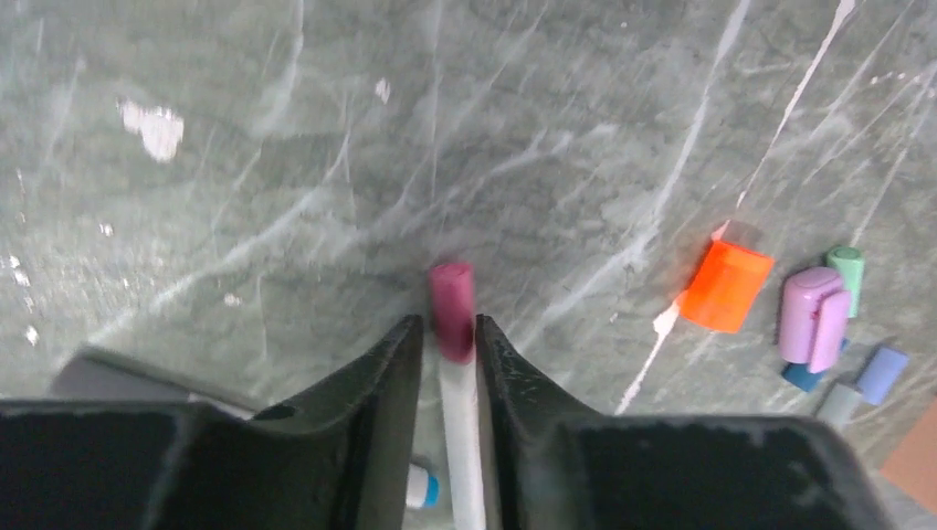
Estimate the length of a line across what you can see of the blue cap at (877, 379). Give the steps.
Physical size: about 2.9 cm
Edges: (865, 399), (895, 350)
Apparent size = sqrt((895 - 865)^2 + (399 - 350)^2) = 57 px
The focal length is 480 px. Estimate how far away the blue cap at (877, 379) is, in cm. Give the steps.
Distance = focal length * physical size / apparent size = 480 * 2.9 / 57 = 24.4 cm
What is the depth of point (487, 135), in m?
0.13
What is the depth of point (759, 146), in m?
0.17
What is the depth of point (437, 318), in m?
0.15
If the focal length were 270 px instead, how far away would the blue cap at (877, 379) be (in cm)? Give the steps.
Distance = focal length * physical size / apparent size = 270 * 2.9 / 57 = 13.7 cm
